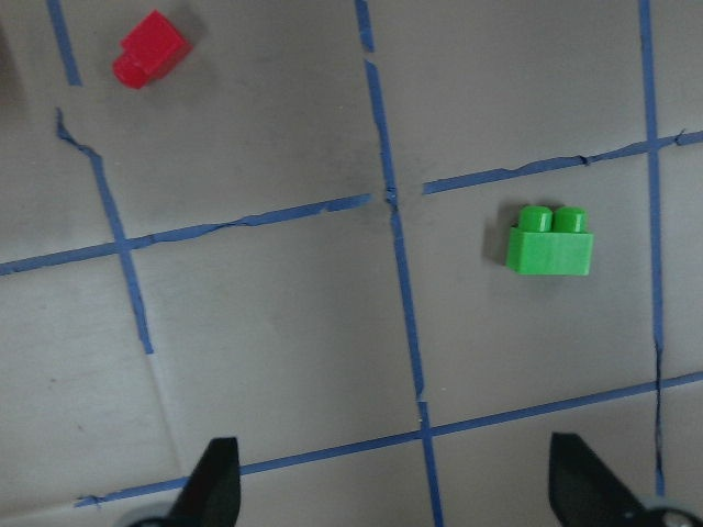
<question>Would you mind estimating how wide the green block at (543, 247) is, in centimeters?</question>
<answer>~6.7 centimeters</answer>
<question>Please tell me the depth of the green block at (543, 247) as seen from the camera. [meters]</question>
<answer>~0.432 meters</answer>
